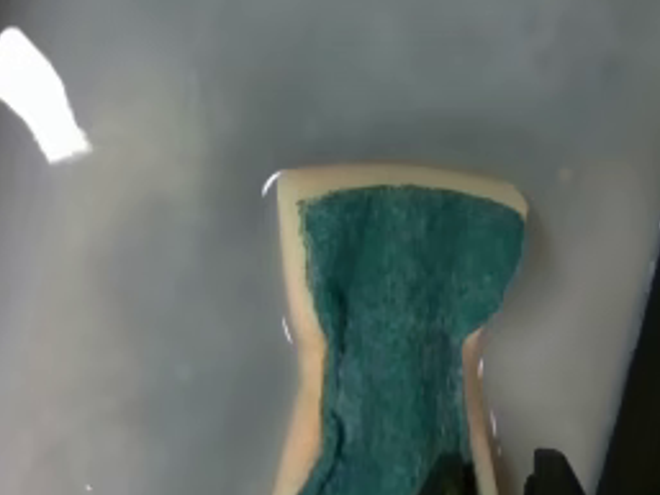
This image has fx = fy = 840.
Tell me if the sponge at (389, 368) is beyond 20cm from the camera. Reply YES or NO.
NO
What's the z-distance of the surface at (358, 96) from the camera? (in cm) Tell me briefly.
It's about 19.9cm away.
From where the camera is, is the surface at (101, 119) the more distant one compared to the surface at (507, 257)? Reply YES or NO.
YES
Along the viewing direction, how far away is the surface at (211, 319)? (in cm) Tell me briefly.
Somewhere near 20.5cm.
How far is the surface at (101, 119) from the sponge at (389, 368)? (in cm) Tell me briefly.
8.8cm
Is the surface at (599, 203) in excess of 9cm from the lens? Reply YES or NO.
YES
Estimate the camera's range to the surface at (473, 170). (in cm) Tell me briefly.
Looks like 20.0cm.
